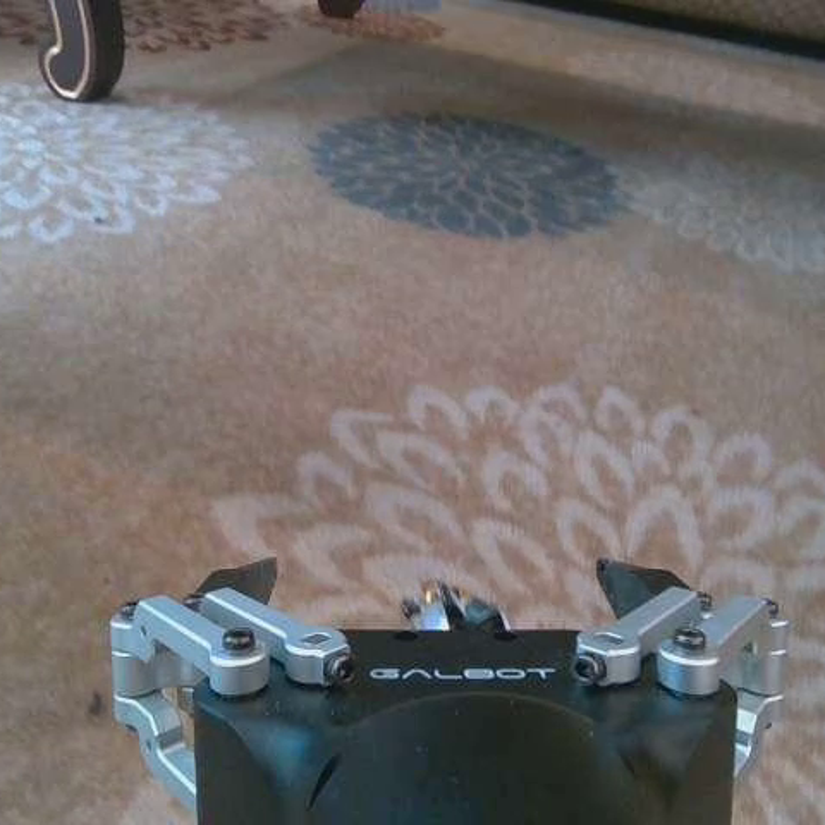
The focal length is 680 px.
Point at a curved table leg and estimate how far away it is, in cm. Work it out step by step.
Position in the image: (79, 43)
Edge pixels: (45, 51), (124, 51)
Apparent size = 124 − 45 = 79 px
True size ≈ 9.2 cm
Distance from the camera = focal length × true size ÷ apparent size = 680 × 9.2 ÷ 79 = 79.2 cm
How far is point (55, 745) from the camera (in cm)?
26.8
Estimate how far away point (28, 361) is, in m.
0.446
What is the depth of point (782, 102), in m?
1.187
